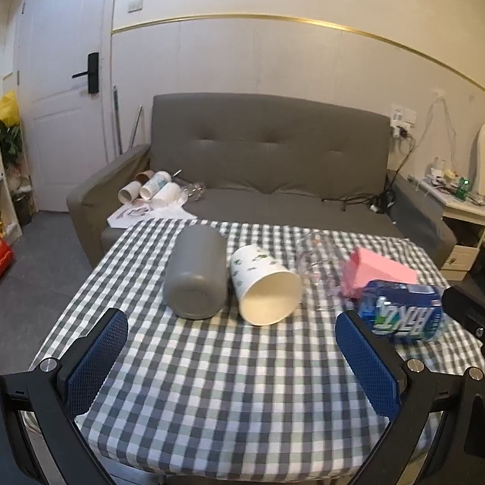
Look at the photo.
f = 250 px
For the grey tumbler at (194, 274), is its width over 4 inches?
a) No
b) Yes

a

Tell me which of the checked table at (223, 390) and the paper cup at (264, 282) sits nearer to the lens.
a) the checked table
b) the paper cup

a

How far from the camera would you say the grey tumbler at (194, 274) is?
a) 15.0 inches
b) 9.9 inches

b

